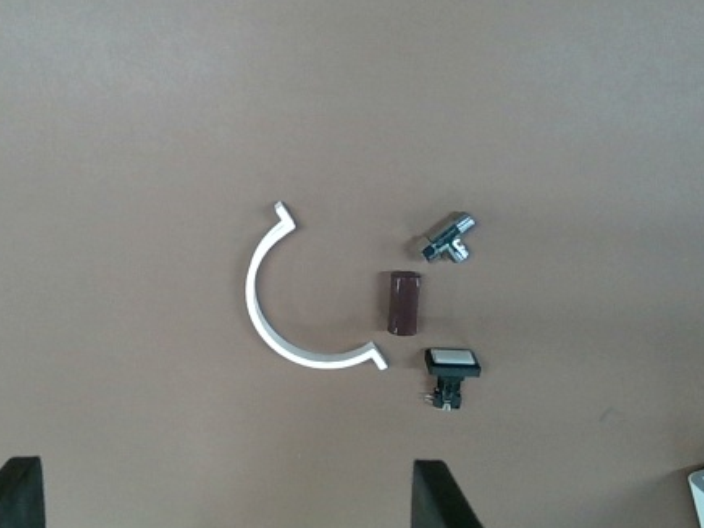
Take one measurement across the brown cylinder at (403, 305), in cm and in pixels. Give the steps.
True size ~ 6.4 cm
Endpoints: (402, 335), (406, 272)
Size in pixels = sqrt((406 - 402)**2 + (335 - 272)**2) = 63 px
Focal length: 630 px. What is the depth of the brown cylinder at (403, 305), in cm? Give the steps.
Distance from the camera = focal length * true size / size in pixels = 630 * 6.4 / 63 = 64.0 cm
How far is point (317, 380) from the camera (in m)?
0.670
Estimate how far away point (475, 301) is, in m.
0.640
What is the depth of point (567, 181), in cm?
60.8
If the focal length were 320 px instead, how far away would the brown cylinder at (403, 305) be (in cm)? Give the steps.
Distance from the camera = focal length * true size / size in pixels = 320 * 6.4 / 63 = 32.5 cm
